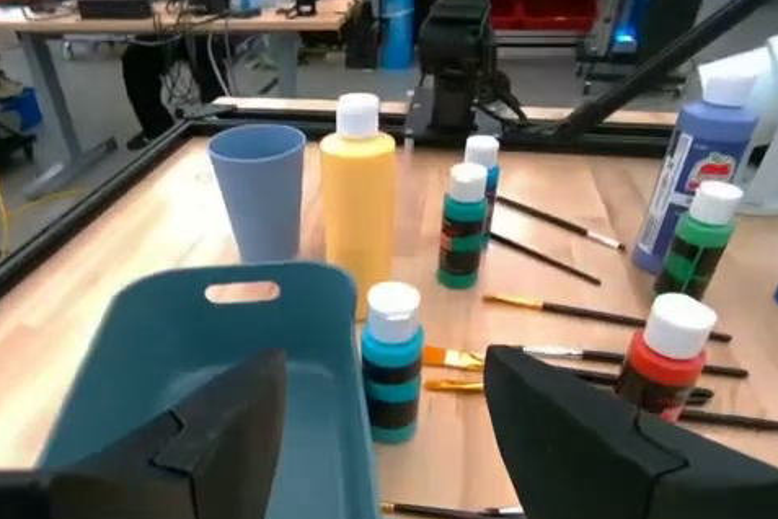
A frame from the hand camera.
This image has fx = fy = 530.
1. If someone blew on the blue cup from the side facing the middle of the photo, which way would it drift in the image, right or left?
Left
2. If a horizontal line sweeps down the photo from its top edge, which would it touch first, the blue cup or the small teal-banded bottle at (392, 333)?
The blue cup
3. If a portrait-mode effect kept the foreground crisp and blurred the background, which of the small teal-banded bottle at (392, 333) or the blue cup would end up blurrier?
The blue cup
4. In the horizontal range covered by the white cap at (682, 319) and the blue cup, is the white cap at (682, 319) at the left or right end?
Right
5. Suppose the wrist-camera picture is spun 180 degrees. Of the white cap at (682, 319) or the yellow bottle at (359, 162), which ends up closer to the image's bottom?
The yellow bottle
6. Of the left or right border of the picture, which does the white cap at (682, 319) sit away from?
Left
